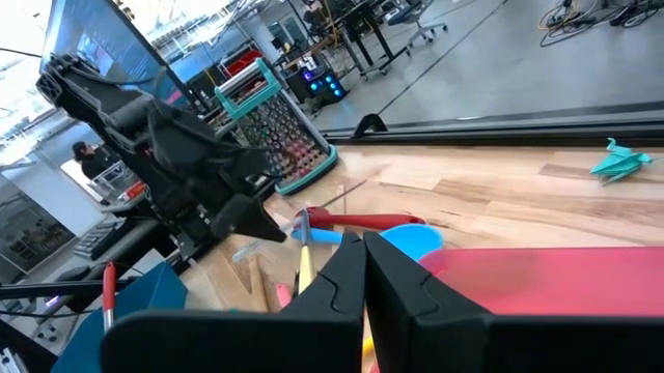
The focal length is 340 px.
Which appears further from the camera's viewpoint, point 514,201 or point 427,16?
point 427,16

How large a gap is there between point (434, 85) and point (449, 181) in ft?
10.555

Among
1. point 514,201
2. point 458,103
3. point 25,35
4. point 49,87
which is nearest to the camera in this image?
point 514,201

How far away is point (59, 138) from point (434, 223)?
5.599 meters

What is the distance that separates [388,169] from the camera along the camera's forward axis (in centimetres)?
56.0

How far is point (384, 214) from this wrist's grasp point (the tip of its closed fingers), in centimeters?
33.0

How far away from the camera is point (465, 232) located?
1.145 ft

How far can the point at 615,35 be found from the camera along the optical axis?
86.08 inches

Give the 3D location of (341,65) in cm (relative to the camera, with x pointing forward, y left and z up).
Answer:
(524.6, -15.4, 191.0)

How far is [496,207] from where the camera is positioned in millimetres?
351

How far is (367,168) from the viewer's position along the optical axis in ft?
2.005

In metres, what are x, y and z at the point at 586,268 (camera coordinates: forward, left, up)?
(0.191, -0.146, -0.047)

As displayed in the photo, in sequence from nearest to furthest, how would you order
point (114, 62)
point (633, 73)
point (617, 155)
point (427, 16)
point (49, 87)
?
point (617, 155)
point (49, 87)
point (114, 62)
point (633, 73)
point (427, 16)

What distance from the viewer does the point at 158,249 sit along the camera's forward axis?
3.254ft

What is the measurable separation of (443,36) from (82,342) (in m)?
4.895

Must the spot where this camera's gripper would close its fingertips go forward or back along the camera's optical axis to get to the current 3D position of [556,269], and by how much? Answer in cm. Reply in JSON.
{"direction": "forward", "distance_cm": 9.2}

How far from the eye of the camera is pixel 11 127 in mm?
4202

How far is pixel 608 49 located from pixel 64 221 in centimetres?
632.0

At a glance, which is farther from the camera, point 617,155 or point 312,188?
point 312,188

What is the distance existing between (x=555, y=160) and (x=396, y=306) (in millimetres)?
373

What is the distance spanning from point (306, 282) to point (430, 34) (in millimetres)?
5174

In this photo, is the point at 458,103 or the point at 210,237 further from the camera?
the point at 458,103

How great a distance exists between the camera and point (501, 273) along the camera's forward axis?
0.740 ft

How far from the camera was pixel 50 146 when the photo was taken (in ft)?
14.527

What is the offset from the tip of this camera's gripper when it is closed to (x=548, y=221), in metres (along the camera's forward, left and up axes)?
(0.193, -0.186, -0.012)

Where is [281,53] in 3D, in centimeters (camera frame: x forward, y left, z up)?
(504.9, 76.0, 202.9)

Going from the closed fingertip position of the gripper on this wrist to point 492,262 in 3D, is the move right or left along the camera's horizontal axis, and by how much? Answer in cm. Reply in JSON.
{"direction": "right", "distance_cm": 9.8}
